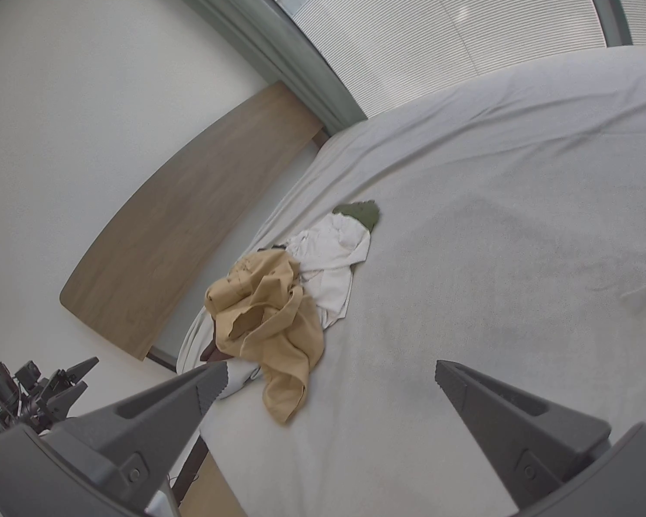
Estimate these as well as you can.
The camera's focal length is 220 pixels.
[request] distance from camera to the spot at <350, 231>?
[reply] About 44.5 cm from the camera.
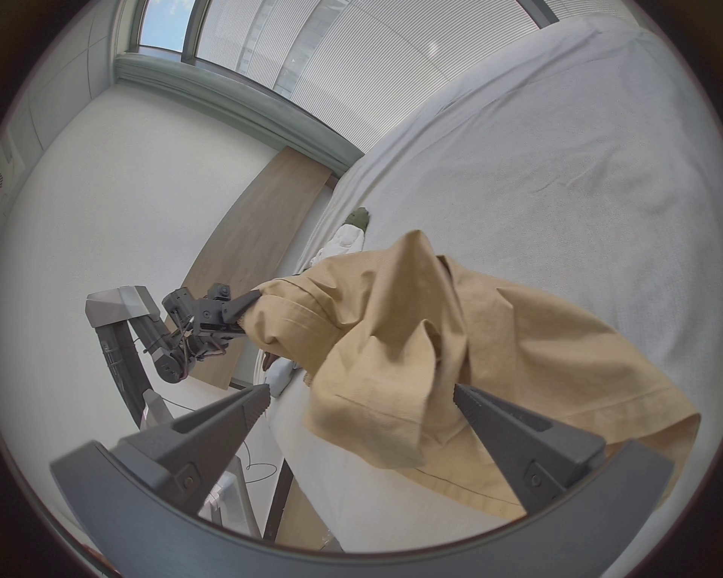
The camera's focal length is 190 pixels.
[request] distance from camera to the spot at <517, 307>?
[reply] About 13.1 cm from the camera.
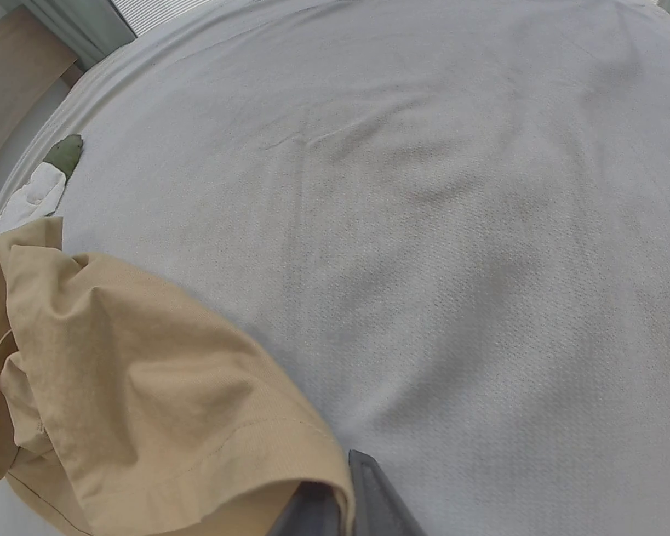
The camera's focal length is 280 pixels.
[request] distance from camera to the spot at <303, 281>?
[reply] About 14.4 cm from the camera.
